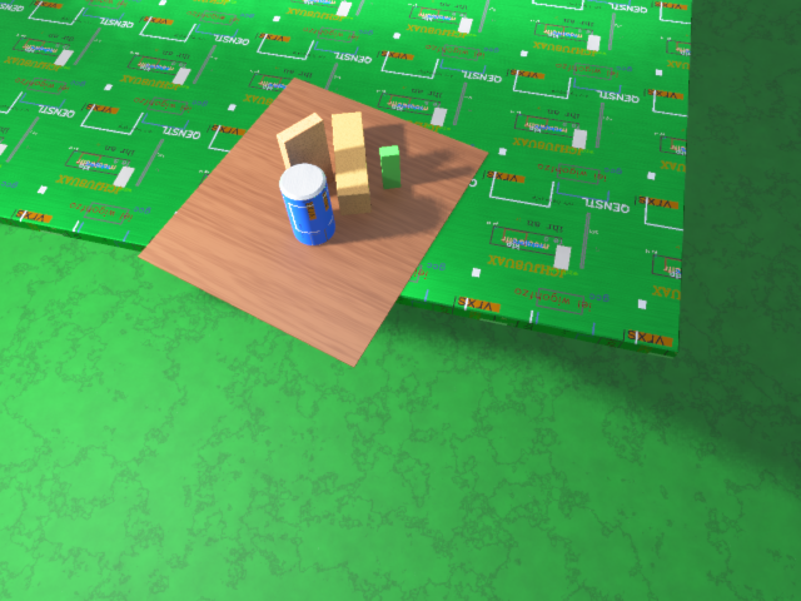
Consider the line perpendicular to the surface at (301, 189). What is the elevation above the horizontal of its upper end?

88°

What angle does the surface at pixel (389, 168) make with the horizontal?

89°

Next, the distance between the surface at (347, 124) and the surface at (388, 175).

11.8 cm

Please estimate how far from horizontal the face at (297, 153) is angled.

90°

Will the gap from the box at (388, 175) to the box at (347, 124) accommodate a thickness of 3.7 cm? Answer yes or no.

no

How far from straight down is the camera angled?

29°

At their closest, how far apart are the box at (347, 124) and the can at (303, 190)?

1.5 cm

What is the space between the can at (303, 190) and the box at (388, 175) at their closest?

9.9 cm

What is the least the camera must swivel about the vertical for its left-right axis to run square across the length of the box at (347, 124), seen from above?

3°

